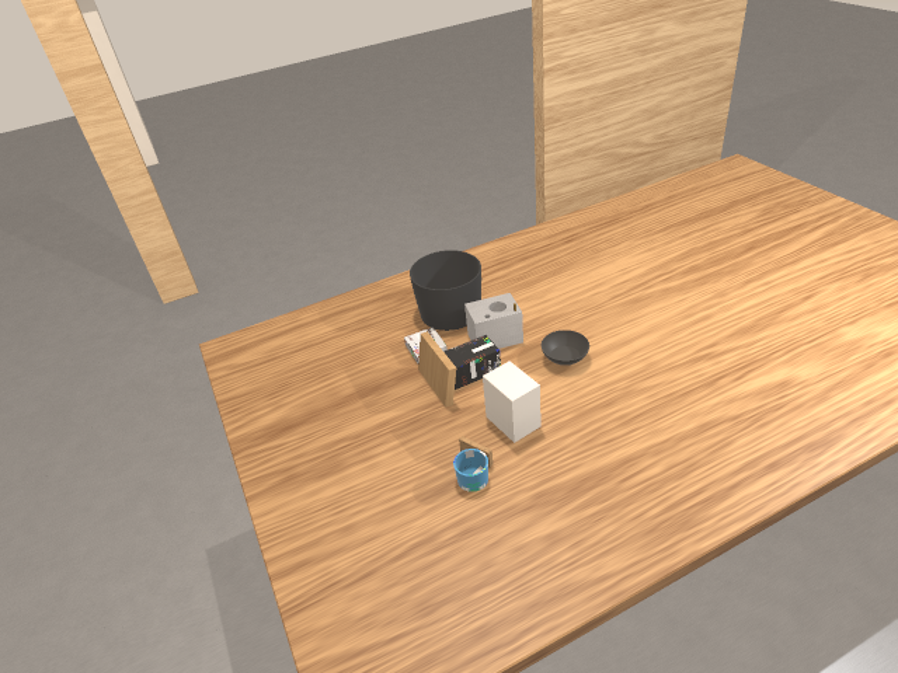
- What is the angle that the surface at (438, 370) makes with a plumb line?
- 12°.
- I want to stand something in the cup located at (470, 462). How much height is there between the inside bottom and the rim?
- 30 mm.
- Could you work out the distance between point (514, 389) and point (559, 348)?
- 219 mm.
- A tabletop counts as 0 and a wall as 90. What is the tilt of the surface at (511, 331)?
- 90°.
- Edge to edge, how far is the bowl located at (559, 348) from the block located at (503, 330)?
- 45 mm.
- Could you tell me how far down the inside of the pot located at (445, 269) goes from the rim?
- 95 mm.
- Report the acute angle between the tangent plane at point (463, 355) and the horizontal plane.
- 1°.
